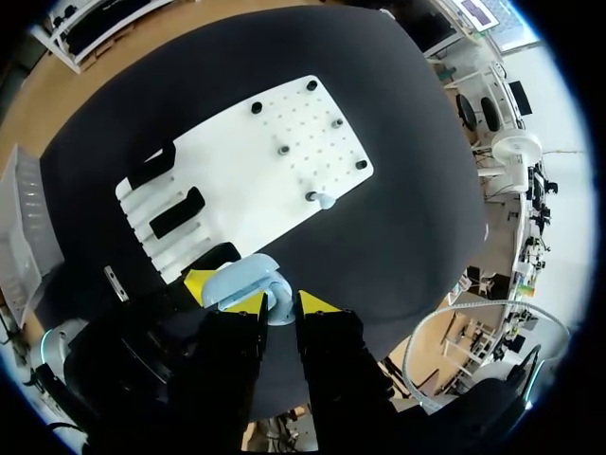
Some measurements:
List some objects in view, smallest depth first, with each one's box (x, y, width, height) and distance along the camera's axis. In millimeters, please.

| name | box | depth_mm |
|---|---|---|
| black plastic part | [128, 141, 48, 49] | 167 |
| black plastic part | [150, 187, 55, 52] | 168 |
| black plastic part | [184, 242, 57, 31] | 182 |
| white pegboard | [116, 76, 257, 207] | 212 |

